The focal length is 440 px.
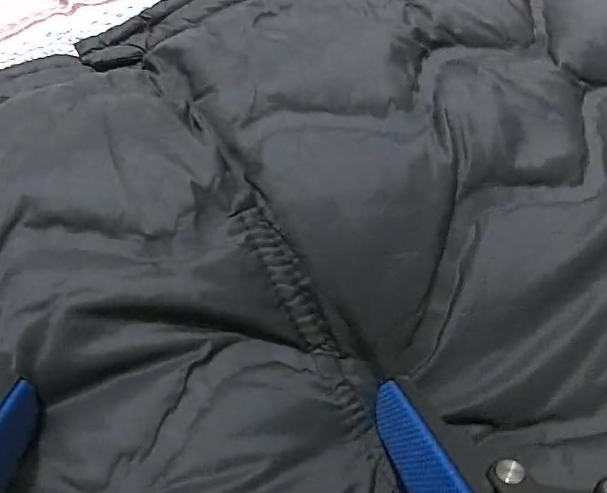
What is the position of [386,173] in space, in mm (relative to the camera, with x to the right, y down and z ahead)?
(26, -23, 135)

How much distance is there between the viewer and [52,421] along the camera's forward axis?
0.09 meters

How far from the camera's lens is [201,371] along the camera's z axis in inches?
4.18

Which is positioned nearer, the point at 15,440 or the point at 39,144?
the point at 15,440

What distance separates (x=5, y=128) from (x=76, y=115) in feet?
0.09

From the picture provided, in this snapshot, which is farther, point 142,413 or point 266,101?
point 266,101

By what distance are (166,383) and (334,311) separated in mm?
50

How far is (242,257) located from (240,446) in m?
0.05

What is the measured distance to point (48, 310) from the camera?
100 millimetres

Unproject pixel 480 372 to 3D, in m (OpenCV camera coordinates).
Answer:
(0.055, 0.036, 0.122)

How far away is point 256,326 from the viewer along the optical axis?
115mm

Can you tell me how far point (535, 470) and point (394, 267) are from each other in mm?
75

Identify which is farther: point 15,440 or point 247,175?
point 247,175

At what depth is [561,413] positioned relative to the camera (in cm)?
11.3

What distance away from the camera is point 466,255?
5.30 inches

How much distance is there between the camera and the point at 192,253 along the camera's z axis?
0.12 meters

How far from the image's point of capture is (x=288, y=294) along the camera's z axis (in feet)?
0.39

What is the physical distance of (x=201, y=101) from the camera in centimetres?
14.5

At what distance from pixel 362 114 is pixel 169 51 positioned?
0.262 feet

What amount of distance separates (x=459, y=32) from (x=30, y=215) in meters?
0.20

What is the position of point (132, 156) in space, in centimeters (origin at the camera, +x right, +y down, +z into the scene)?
(-5.3, -2.9, 12.8)
